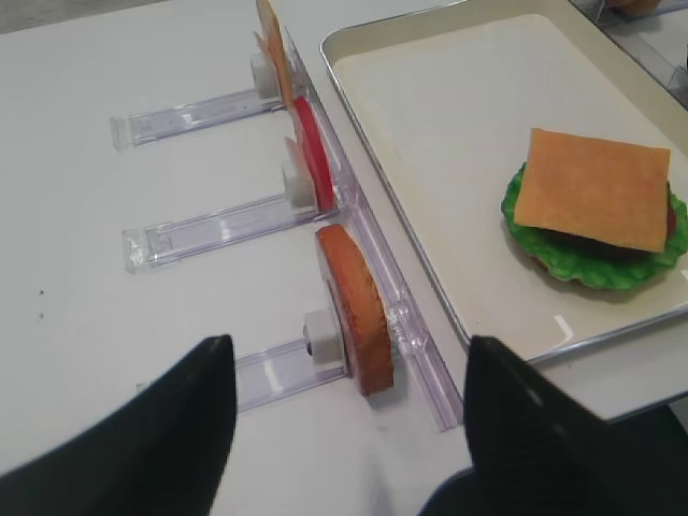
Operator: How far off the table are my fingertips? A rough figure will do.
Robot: 20 centimeters.
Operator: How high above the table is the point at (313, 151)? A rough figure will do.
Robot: 7 centimeters.
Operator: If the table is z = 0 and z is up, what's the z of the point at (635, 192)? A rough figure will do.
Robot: 5 centimeters.
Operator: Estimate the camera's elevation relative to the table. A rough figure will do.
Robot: 32 centimeters.
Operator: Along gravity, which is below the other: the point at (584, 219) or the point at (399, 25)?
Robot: The point at (399, 25).
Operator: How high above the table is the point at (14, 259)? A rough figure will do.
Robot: 0 centimeters.
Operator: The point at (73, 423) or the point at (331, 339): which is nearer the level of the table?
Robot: The point at (73, 423).
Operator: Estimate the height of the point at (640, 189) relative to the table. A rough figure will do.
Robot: 5 centimeters.
